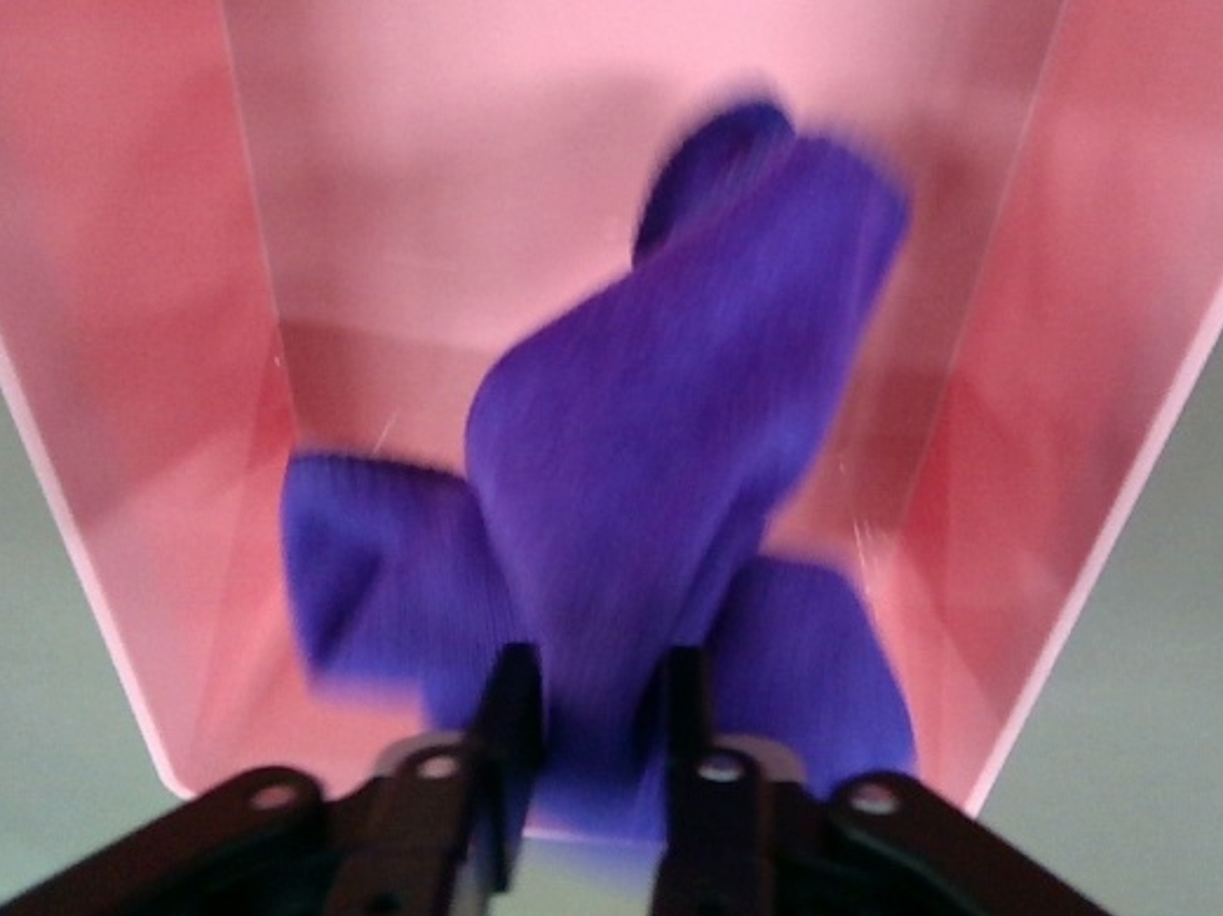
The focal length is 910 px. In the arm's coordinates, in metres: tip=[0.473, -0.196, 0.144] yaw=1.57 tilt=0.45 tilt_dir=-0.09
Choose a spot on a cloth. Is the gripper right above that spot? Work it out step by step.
Cloth: pixel (670, 449)
Spot straight below the gripper: (610, 700)
Gap right in the picture ≈ 0.010 m
Gap up in the picture ≈ 0.040 m
Picture right, in the arm's axes = (cos(yaw), sin(yaw)) = (cos(1.57), sin(1.57)) = (0.001, 1.000)
Picture up, in the arm's axes = (-sin(yaw), cos(yaw)) = (-1.000, 0.001)
Move = gap right × picture right + gap up × picture up = 0.010 × (0.001, 1.000) + 0.040 × (-1.000, 0.001) = (-0.040, 0.010) m
New position = tip + move = (0.473, -0.196) + (-0.040, 0.010) = (0.433, -0.186) m
Distance to move = √((-0.040)² + 0.010²) = 0.041 m
Lined up (within 0.02 m)? 0.041 ≥ 0.02, so no
